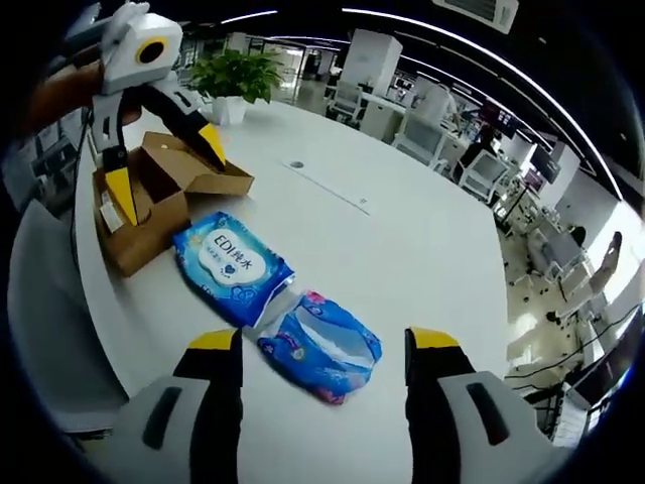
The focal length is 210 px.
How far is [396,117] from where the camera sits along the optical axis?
2706mm

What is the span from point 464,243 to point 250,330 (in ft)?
1.866

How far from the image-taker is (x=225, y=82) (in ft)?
1.799

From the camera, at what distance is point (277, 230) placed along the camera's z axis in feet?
1.268

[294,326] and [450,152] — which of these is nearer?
[294,326]

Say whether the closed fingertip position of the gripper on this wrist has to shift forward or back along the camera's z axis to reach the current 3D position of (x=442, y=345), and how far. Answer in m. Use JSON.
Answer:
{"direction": "back", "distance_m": 0.055}

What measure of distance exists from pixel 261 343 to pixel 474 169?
7.983 ft

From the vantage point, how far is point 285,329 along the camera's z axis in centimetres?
22.3

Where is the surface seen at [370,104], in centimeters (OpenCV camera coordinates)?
(69.0, -198.9, 263.1)

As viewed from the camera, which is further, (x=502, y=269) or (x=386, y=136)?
(x=386, y=136)

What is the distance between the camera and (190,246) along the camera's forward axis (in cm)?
27.4

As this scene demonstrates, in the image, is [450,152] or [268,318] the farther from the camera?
[450,152]

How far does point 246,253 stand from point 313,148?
514 millimetres

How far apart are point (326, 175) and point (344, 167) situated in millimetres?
95

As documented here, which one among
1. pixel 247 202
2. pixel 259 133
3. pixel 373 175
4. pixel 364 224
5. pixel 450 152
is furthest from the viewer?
pixel 450 152

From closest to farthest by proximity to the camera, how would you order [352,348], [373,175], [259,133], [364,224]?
[352,348] < [364,224] < [373,175] < [259,133]

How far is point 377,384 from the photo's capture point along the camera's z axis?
0.233 m

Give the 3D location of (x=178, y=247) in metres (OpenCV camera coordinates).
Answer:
(-0.215, 0.012, 0.264)

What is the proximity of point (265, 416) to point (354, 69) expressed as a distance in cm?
596.8

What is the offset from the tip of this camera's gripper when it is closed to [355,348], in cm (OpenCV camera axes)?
(2.4, 6.4, 8.3)

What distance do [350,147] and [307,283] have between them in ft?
2.047

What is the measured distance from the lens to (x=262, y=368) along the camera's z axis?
0.724 ft

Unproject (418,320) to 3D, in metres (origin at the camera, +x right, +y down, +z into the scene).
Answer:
(0.161, 0.137, 0.317)

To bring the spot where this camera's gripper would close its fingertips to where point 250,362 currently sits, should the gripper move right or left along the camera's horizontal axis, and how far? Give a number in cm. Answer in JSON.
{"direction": "left", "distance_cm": 10.2}

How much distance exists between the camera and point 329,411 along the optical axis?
19.8 cm

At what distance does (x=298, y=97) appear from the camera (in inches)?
178.71

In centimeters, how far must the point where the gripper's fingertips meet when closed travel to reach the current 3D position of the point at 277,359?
13.0
